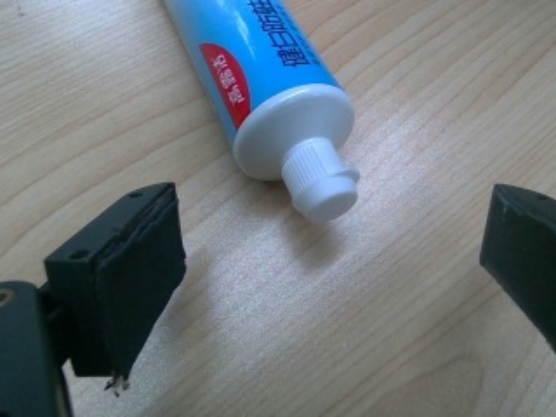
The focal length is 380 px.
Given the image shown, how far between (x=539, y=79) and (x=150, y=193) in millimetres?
159

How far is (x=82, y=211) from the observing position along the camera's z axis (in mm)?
126

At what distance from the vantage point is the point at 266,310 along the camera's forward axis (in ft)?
0.36

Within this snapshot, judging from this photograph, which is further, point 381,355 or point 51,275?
point 381,355

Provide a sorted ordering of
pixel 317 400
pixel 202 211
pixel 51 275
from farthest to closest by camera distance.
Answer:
pixel 202 211, pixel 317 400, pixel 51 275

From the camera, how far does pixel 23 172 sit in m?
0.13

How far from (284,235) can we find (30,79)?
4.51 inches

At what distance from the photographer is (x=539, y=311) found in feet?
0.24

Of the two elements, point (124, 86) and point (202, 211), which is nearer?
point (202, 211)

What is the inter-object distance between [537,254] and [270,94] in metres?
0.07

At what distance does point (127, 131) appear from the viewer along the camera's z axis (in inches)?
5.45

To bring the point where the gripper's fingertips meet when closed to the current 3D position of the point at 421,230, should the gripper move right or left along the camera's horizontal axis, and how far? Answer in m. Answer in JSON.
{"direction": "right", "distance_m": 0.028}

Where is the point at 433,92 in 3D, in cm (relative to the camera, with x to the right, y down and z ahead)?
(6.2, -4.6, 14.5)

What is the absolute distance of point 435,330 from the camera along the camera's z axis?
108 mm

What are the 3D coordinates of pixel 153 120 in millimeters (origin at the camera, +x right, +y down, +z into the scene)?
(-45, -32, 140)

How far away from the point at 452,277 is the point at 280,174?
0.06m

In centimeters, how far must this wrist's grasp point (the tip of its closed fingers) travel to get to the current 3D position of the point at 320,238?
1.4

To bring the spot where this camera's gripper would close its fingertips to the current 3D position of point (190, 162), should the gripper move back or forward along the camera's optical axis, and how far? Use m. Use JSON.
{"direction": "forward", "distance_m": 0.023}

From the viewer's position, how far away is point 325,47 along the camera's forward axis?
156 mm

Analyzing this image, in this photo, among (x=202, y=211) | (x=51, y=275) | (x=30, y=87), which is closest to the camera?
(x=51, y=275)

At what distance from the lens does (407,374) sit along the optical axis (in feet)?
0.34

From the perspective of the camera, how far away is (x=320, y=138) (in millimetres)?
104

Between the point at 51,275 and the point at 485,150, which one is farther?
the point at 485,150

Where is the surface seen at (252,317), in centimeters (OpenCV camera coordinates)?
(-0.7, 3.2, 11.1)

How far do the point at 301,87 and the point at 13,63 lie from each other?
12.3 cm

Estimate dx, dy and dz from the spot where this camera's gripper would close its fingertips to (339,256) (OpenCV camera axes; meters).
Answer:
(0.000, 0.013, 0.007)
